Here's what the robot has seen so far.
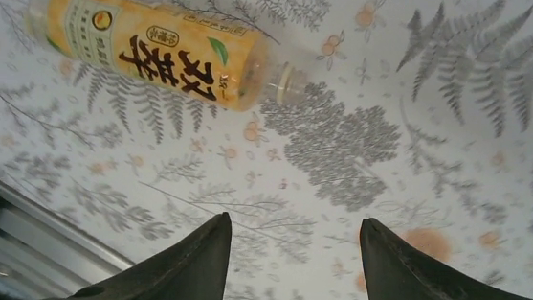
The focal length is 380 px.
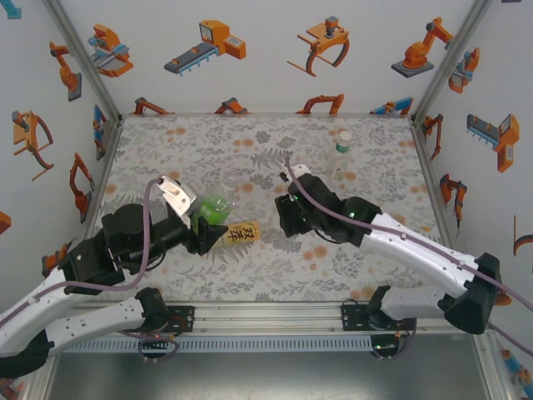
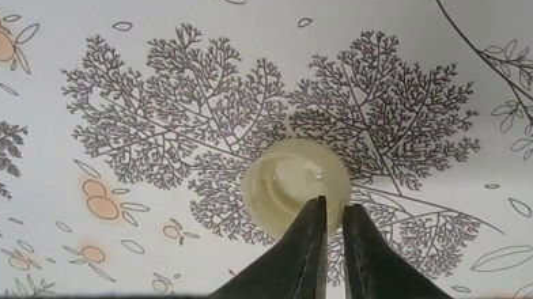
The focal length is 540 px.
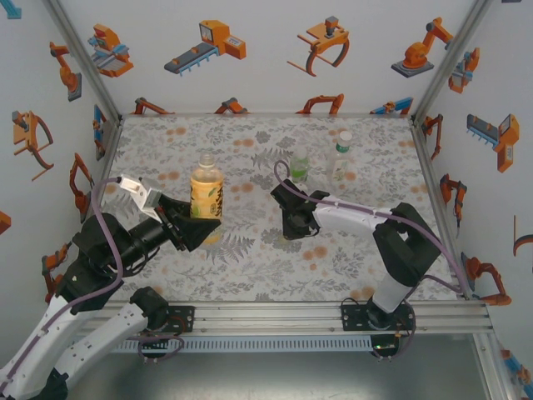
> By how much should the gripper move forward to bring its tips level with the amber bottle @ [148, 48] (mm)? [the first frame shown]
158 millimetres
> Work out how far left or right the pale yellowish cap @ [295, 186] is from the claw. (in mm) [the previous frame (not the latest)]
left by 11 millimetres
